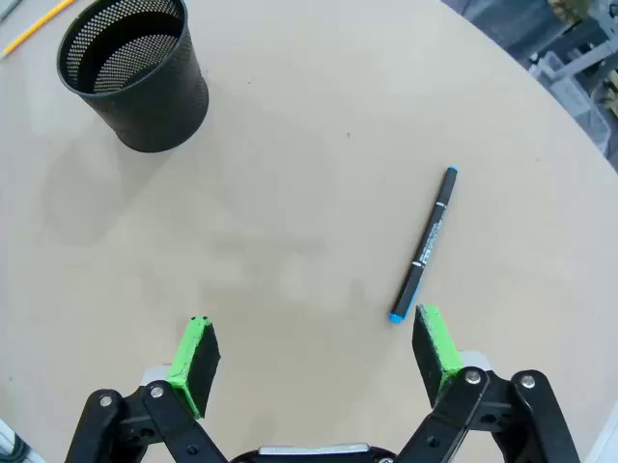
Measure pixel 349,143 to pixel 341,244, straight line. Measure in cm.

7.8

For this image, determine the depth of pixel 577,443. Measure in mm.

273

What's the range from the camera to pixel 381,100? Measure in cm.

27.0

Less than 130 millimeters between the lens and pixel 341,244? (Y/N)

N.

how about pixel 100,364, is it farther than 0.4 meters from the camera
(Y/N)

N.

